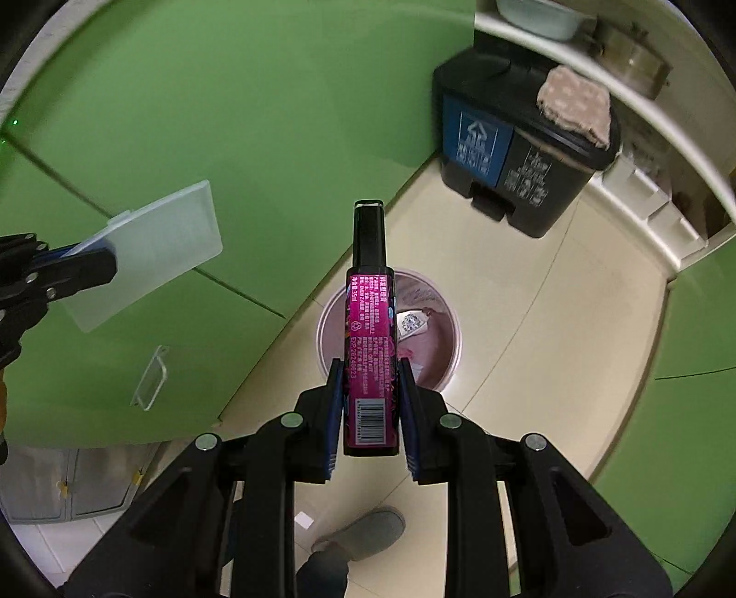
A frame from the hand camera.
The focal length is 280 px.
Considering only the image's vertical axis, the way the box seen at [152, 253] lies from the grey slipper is up.
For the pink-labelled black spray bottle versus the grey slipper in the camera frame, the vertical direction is up.
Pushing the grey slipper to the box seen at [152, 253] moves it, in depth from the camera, closer
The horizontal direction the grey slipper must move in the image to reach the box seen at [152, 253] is left.
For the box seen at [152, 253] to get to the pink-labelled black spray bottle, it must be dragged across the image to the right.
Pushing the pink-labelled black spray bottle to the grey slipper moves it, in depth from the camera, farther
